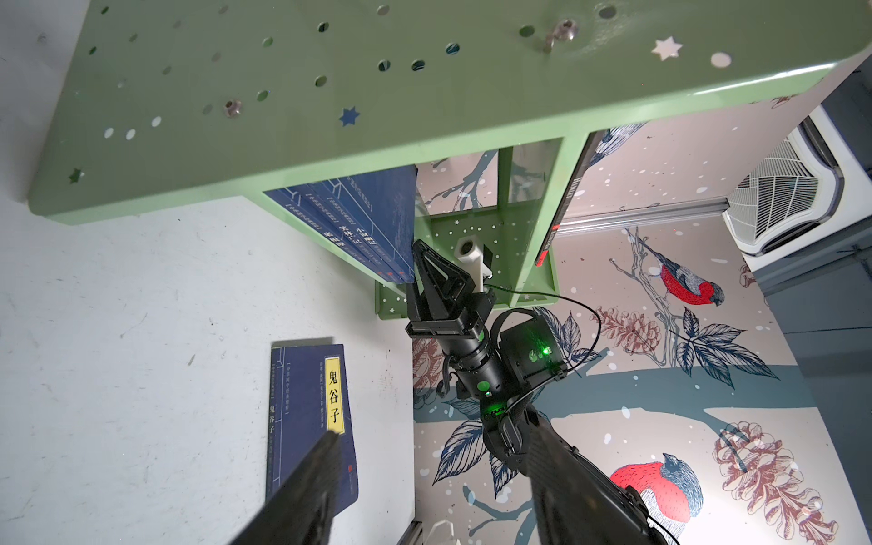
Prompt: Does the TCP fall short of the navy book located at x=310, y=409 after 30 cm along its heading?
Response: Nope

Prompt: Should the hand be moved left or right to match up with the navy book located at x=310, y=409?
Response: Left

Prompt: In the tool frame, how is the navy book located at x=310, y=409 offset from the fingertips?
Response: Left 14.1 cm / down 21.1 cm / forward 18.8 cm

